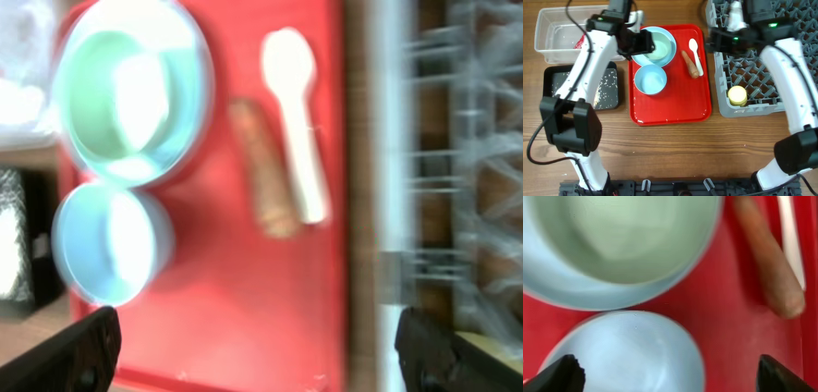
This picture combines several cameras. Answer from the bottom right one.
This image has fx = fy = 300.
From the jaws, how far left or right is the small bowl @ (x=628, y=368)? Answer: left: 3.6 cm
